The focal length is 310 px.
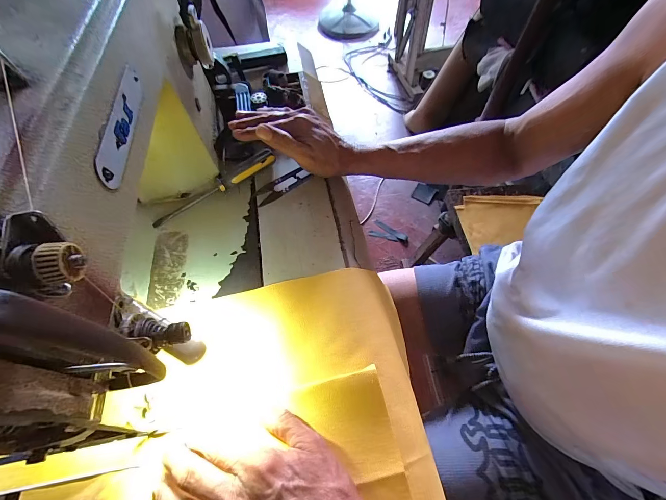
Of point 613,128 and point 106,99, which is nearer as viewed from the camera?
point 106,99

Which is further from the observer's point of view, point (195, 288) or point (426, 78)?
point (426, 78)

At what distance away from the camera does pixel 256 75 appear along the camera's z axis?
1.742 ft

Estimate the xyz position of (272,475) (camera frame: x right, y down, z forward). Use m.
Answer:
(-0.040, 0.150, 0.205)

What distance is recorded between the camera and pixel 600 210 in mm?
259

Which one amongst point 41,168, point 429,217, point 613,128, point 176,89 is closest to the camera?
point 41,168

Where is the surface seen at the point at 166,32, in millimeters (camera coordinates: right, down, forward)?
(-162, -212, 300)

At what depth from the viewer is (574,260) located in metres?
0.290

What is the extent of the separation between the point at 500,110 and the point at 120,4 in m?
0.874

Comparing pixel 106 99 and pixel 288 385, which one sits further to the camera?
pixel 288 385

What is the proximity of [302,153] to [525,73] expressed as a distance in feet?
2.414

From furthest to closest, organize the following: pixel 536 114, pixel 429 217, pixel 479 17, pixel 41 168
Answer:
pixel 429 217
pixel 479 17
pixel 536 114
pixel 41 168

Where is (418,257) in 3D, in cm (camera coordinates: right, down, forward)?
(28.2, 2.6, 100.8)

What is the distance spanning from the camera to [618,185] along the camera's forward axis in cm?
24.2

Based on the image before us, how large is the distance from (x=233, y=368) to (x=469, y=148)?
37.8 centimetres

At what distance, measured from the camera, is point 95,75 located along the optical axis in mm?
178

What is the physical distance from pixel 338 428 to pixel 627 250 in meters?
0.269

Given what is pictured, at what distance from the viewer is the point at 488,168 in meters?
0.401

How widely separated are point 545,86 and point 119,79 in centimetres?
94.3

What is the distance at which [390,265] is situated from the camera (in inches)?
48.49

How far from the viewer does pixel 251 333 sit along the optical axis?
0.989 feet

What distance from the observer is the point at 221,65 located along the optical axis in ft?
1.412

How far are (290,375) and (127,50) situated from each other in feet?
0.939
